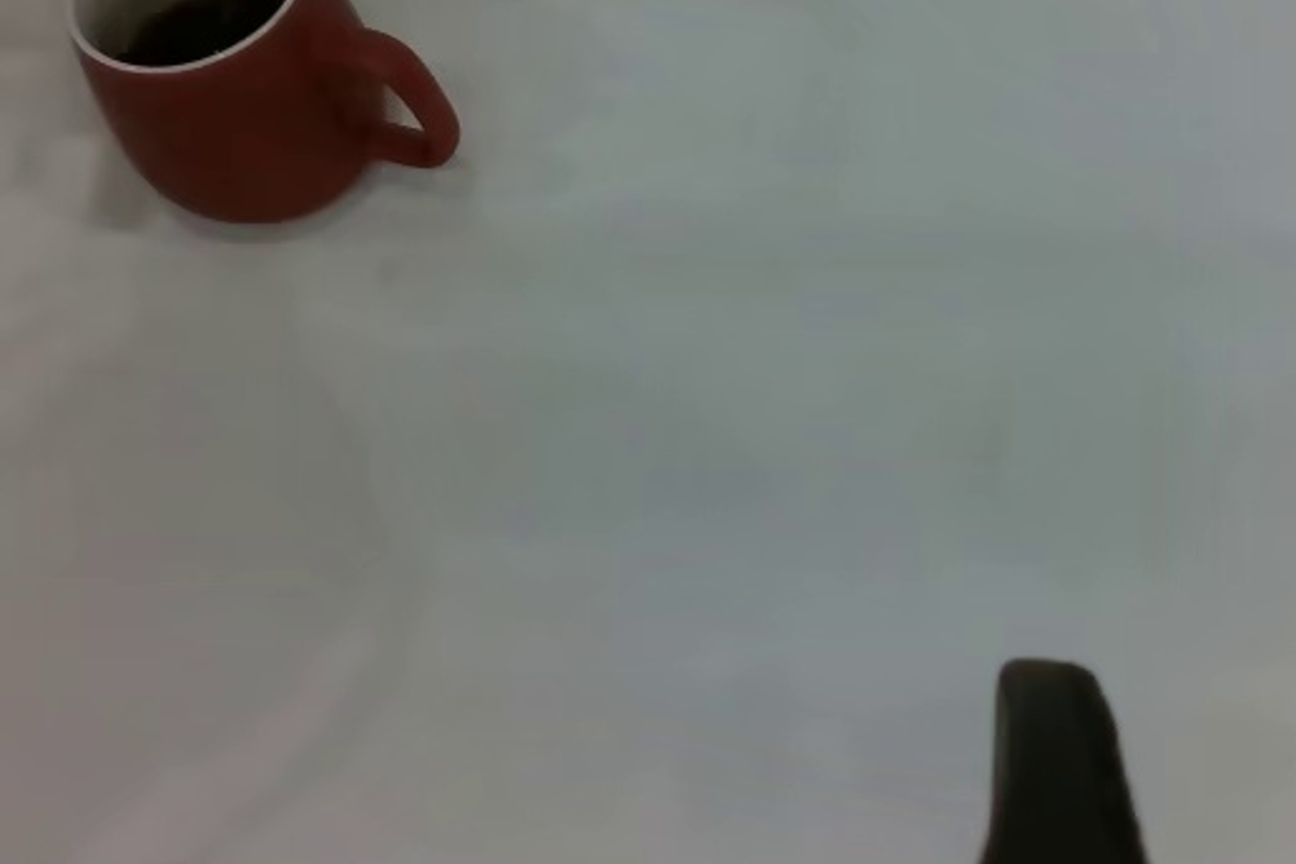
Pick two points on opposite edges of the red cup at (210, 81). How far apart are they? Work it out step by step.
Actual size ≈ 9.1 cm
Edge pixels: (117, 133), (350, 6)
Size in the image = √((350 - 117)² + (133 - 6)²) = 265 px
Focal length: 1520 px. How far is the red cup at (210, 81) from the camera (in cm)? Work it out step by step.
Distance = focal length × actual size / size in the image = 1520 × 9.1 / 265 = 52.2 cm
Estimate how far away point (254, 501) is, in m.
0.515
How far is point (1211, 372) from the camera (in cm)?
53.5
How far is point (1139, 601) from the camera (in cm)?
49.3
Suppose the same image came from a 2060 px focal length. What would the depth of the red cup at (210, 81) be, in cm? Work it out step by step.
Distance = focal length × actual size / size in the image = 2060 × 9.1 / 265 = 70.7 cm
